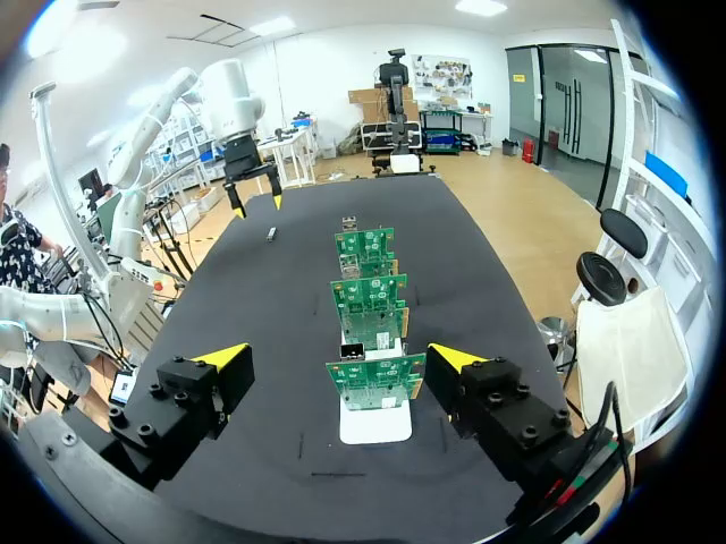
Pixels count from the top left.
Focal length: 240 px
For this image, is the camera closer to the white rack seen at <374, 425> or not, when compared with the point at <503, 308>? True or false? True.
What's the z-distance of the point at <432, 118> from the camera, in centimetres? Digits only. 323.0
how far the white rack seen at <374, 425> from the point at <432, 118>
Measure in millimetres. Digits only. 4193
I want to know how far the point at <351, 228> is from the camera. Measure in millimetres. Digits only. 267
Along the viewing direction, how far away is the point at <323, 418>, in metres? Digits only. 0.237
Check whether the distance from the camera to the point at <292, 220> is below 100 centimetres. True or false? True.
